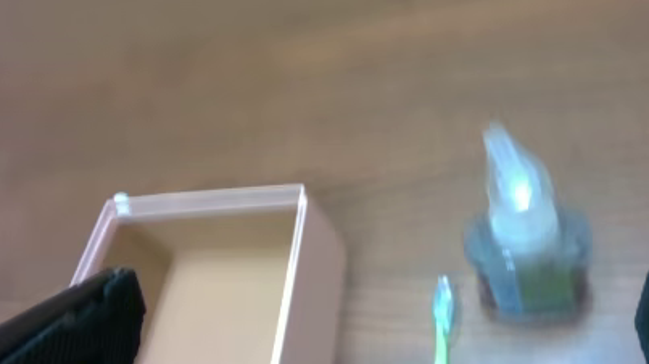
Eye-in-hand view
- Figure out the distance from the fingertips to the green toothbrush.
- 35.8cm.
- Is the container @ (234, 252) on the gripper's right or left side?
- Left.
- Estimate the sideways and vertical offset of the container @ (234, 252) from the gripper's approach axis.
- 14.3cm to the left, 26.1cm down.
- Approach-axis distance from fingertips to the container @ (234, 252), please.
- 32.2cm.
